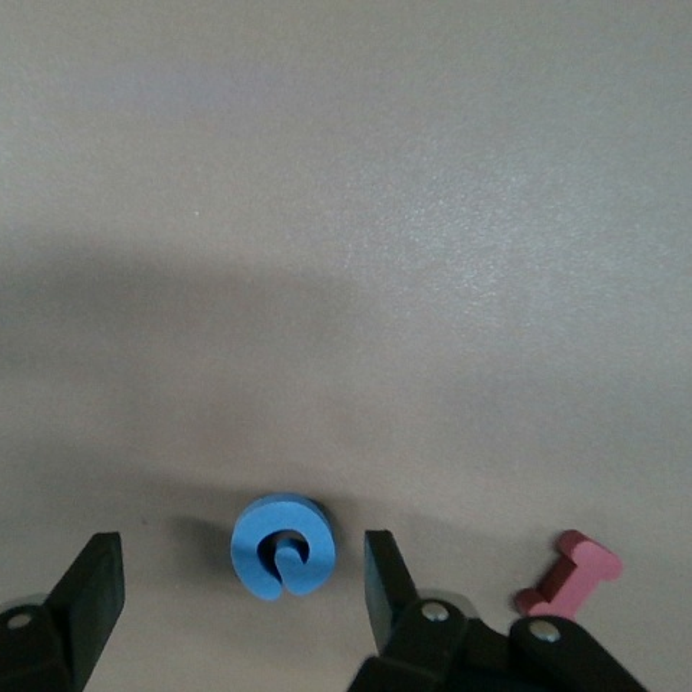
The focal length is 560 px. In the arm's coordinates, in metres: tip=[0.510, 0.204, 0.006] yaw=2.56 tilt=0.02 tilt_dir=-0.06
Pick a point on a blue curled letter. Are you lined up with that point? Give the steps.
Blue curled letter: at (283, 545)
Spot straight below the gripper: (244, 545)
Gap right in the image ≈ 0.011 m
Gap up in the image ≈ -0.001 m
Image right, in the arm's axes = (cos(yaw), sin(yaw)) = (cos(2.56), sin(2.56)) = (-0.836, 0.549)
Image up, in the arm's axes = (-sin(yaw), cos(yaw)) = (-0.549, -0.836)
Move = gap right * image right + gap up * image up = 0.011 * (-0.836, 0.549) + (-0.001) * (-0.549, -0.836) = (-0.009, 0.007) m
Target = tip + move = (0.510, 0.204) + (-0.009, 0.007) = (0.501, 0.211) m
Distance to move = sqrt((-0.009)^2 + 0.007^2) = 0.011 m
Lined up (within 0.02 m)? 0.011 < 0.02, so yes
